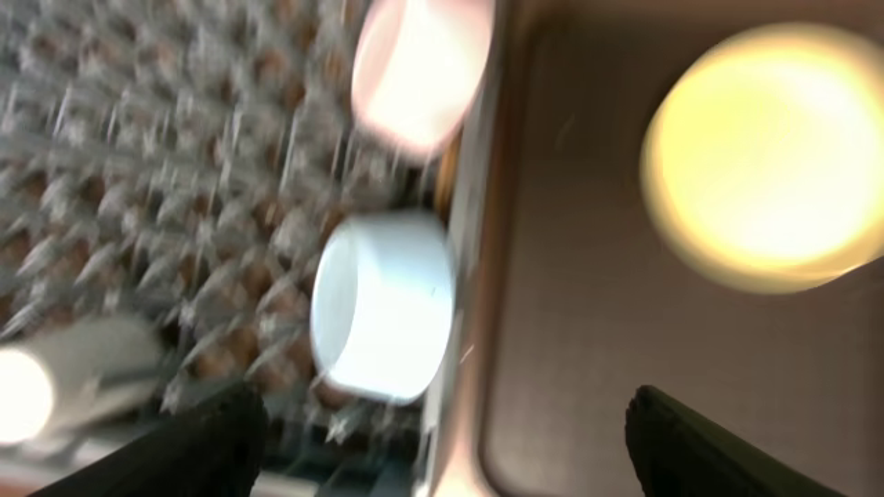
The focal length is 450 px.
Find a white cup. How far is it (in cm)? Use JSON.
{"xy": [381, 311], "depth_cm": 23.2}
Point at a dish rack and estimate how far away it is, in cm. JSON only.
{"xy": [191, 164], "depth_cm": 36.9}
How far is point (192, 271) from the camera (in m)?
0.36
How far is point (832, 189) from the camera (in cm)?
32.8
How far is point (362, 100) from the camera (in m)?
0.28
